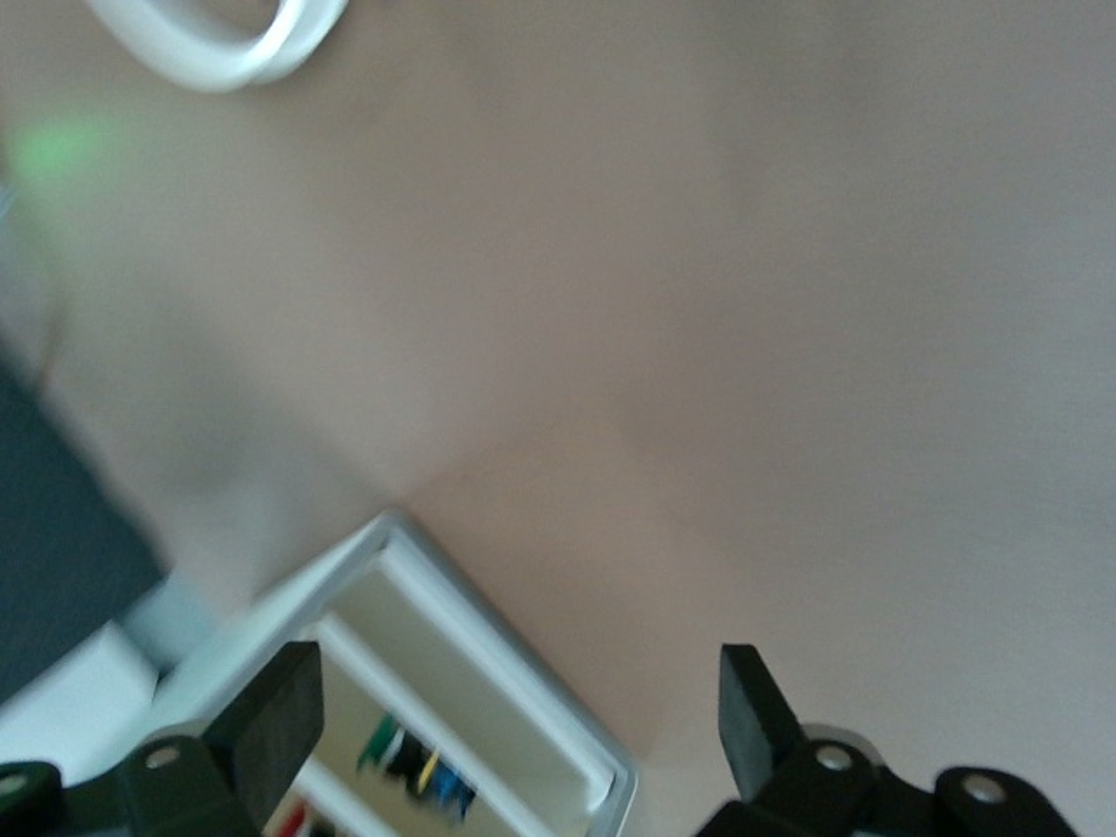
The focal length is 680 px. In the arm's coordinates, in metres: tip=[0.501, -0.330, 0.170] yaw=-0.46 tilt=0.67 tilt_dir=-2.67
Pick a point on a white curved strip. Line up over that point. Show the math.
White curved strip: pixel (171, 35)
Where the gripper would land: (710, 359)
Offset right in the picture ≈ -0.265 m
Offset up in the picture ≈ 0.118 m
Picture right, in the arm's axes = (cos(yaw), sin(yaw)) = (cos(-0.46), sin(-0.46)) = (0.896, -0.444)
Picture up, in the arm's axes = (-sin(yaw), cos(yaw)) = (0.444, 0.896)
Move = offset right × picture right + offset up × picture up = -0.265 × (0.896, -0.444) + 0.118 × (0.444, 0.896) = (-0.185, 0.223) m
New position = tip + move = (0.501, -0.330) + (-0.185, 0.223) = (0.316, -0.107) m
Distance to move = √((-0.185)² + 0.223²) = 0.290 m
Already lined up (within 0.02 m)? 0.290 ≥ 0.02, so no
